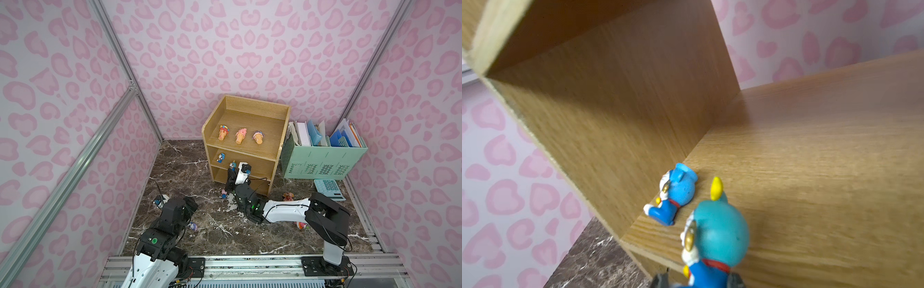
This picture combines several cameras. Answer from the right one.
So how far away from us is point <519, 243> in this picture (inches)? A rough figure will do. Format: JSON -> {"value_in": 19}
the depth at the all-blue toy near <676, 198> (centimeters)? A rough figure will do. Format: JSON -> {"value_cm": 18}
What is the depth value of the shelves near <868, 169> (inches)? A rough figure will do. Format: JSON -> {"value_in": 6}
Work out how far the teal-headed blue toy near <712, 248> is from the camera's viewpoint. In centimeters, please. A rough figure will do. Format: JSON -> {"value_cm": 10}
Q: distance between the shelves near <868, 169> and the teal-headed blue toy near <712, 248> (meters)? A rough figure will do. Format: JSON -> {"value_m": 0.11}
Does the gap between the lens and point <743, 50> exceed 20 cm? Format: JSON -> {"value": true}
